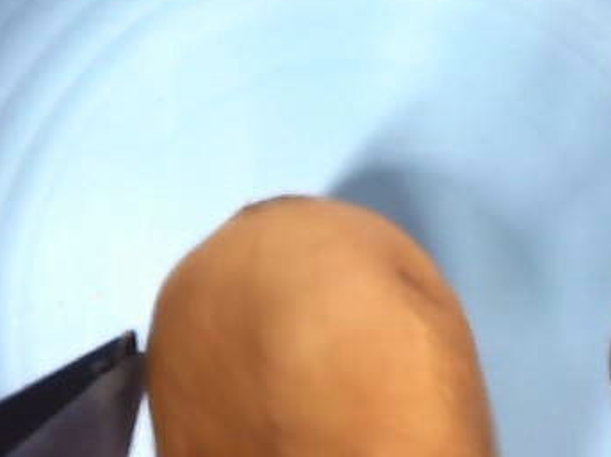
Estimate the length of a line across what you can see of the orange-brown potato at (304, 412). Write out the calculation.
True span ≈ 4.9 cm
Edges: (152, 412), (487, 412)
Apparent span = 487 - 152 = 335 px
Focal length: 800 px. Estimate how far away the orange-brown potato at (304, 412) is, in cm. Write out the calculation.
Distance from the camera = focal length × true span / apparent span = 800 × 4.9 / 335 = 11.7 cm
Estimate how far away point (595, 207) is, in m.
0.16
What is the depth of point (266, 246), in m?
0.12
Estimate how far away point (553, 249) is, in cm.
16.5
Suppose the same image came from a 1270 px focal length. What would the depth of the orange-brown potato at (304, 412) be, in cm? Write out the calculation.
Distance from the camera = focal length × true span / apparent span = 1270 × 4.9 / 335 = 18.6 cm
